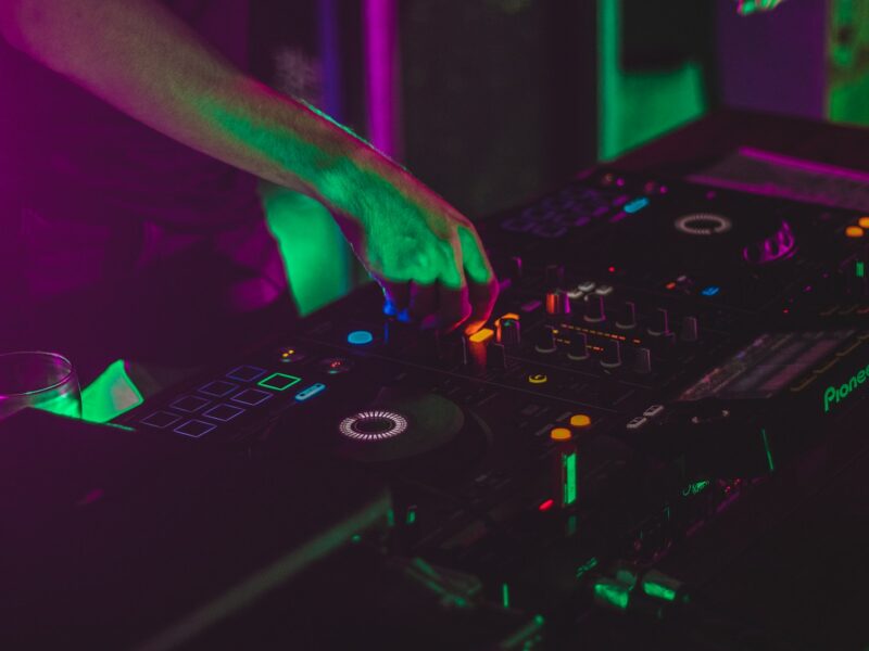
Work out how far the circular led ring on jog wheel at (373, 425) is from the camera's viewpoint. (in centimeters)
152.8cm.
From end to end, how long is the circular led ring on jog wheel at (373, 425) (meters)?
0.053m.
